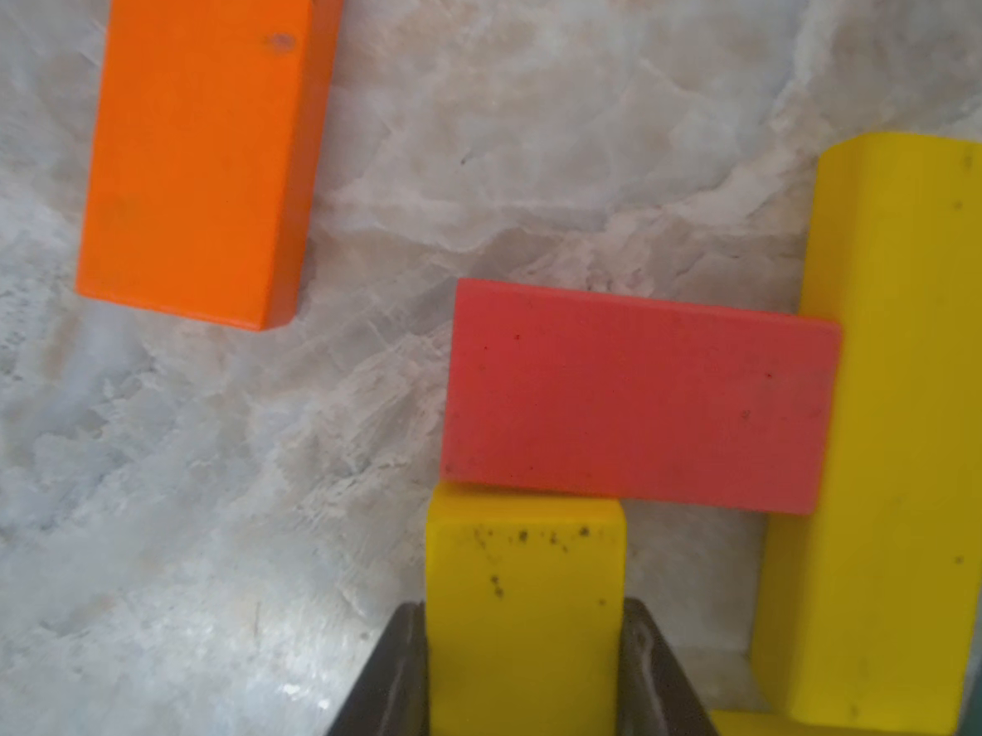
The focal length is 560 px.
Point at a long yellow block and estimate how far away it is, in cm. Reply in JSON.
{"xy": [929, 210], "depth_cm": 8.7}
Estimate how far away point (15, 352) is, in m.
0.10
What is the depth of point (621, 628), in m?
0.09
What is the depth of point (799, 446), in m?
0.09
